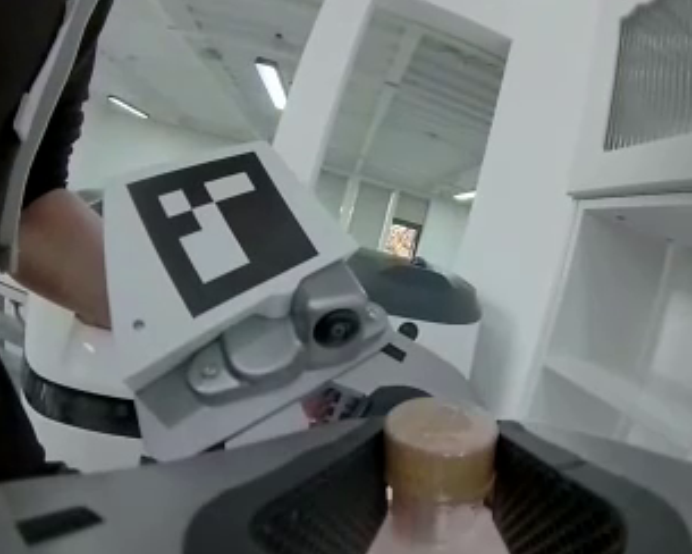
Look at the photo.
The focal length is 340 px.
**Compared with the spot at column 473, row 73, is the brown cap @ column 439, row 457 farther from the camera? Write 1 for yes and 0 for no.**
0

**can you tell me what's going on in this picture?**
a gripper's dark jaws are around a bottle with a tan cap, with a marker-covered device, someone's arm and white shelving in a bright room behind it.

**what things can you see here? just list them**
a capped bottle, dark gripper jaws, a black and white marker, a camera lens, a person's arm, white shelves, ceiling lights

